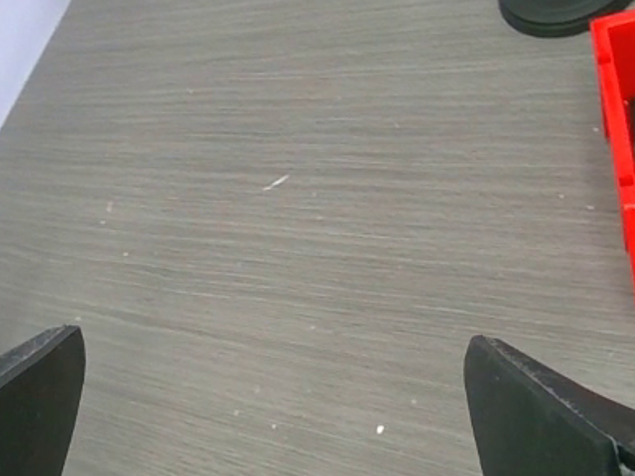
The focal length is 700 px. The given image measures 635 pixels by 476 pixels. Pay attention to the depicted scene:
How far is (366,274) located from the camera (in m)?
0.530

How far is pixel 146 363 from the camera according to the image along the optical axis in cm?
57.3

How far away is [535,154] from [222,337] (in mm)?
275

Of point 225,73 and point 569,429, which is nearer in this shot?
point 569,429

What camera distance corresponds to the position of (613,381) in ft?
1.390

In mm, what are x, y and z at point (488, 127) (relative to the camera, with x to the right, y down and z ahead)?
(131, -85, 553)

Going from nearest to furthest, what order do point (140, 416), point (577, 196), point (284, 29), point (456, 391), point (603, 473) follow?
point (603, 473)
point (456, 391)
point (577, 196)
point (140, 416)
point (284, 29)

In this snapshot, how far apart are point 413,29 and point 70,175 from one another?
0.382m

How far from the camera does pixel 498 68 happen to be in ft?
1.890

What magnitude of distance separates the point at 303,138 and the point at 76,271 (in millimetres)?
252

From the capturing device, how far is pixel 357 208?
565 mm

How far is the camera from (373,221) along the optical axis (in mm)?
553

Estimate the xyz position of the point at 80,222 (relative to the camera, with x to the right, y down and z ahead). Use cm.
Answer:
(-23.9, -1.5, 69.3)

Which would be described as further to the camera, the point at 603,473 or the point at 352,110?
the point at 352,110

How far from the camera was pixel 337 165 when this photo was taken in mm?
595

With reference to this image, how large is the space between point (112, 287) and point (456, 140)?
327 mm

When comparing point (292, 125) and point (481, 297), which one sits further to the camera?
point (292, 125)

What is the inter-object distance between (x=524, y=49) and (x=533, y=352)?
256 mm

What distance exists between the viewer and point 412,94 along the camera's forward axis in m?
0.600

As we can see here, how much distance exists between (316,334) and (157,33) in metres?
0.452

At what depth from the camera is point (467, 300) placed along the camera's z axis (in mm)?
488

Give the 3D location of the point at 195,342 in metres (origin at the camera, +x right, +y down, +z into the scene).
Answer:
(-0.100, 0.085, 0.562)

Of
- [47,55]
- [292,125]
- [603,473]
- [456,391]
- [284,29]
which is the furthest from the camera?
[47,55]
